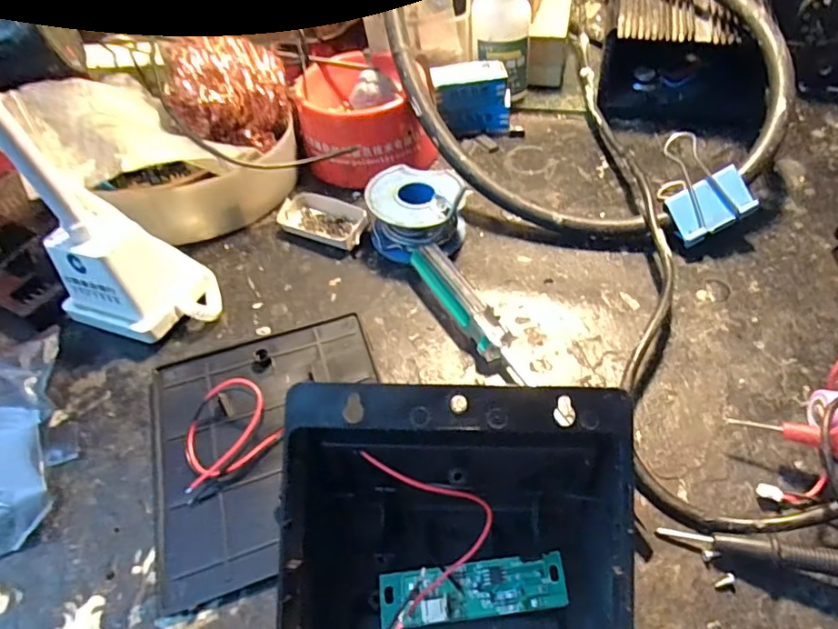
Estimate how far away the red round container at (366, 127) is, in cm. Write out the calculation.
Edges: (318, 62), (359, 190)
Actual size ≈ 8.4 cm
Size in pixels = √((359 − 318)² + (190 − 62)²) = 134 px
Focal length ≈ 540 px
Depth = focal length × actual size ÷ size in pixels = 540 × 8.4 ÷ 134 = 33.9 cm
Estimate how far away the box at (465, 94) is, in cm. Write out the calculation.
Edges: (436, 98), (511, 98)
Actual size ≈ 5.0 cm
Size in pixels = 511 − 436 = 75 px
Depth = focal length × actual size ÷ size in pixels = 540 × 5.0 ÷ 75 = 36.0 cm
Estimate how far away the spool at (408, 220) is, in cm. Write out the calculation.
Edges: (363, 198), (464, 198)
Actual size ≈ 5.5 cm
Size in pixels = 464 − 363 = 101 px
Depth = focal length × actual size ÷ size in pixels = 540 × 5.5 ÷ 101 = 29.4 cm
